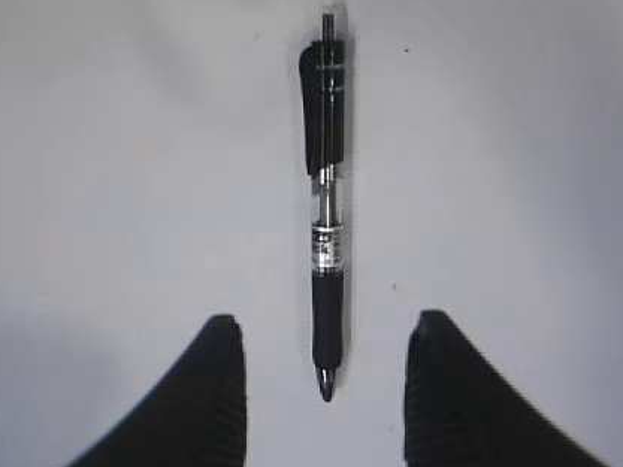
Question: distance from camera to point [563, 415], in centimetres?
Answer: Approximately 26.4 cm.

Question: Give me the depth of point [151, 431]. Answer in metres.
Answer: Approximately 0.084 m.

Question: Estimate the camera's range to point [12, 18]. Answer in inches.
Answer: Approximately 11.4 in.

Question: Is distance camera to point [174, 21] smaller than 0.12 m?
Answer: No.

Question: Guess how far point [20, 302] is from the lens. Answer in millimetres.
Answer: Approximately 338 mm.

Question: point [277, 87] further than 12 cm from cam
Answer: Yes.

